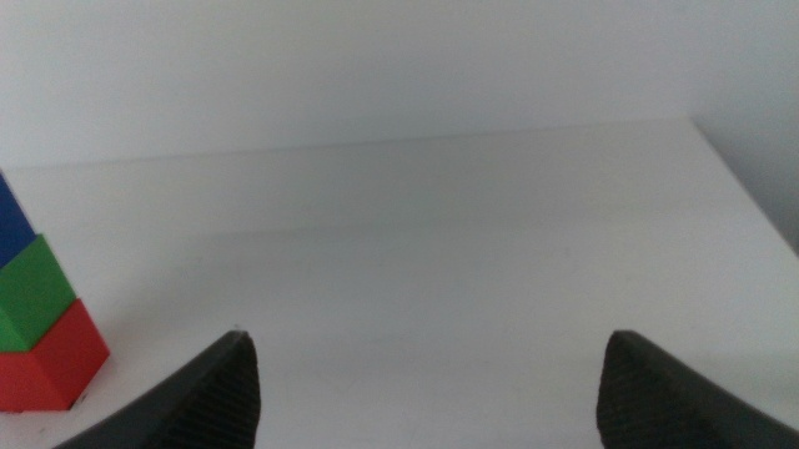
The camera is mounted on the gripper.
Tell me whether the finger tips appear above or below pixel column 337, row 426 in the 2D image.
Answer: above
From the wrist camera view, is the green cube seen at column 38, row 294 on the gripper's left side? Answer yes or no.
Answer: yes
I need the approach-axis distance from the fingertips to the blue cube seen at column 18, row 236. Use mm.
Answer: 204 mm
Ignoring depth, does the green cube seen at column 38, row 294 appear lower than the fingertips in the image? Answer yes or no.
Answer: no
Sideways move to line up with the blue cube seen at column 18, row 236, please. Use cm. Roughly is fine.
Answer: 23 cm to the left
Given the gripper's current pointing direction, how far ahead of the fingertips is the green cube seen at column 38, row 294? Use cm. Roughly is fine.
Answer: 20 cm
